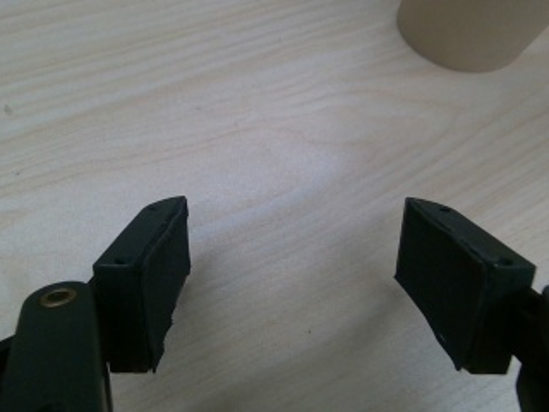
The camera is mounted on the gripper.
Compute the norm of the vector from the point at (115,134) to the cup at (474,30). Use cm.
Approximately 13.1 cm.
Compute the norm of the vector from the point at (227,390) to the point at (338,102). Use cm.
Approximately 10.4 cm.
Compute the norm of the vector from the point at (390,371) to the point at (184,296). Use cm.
Approximately 6.0 cm.
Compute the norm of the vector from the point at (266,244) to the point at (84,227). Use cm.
Approximately 5.7 cm.
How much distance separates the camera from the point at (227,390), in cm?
9.7 cm.
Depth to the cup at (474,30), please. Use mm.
About 131 mm from the camera.
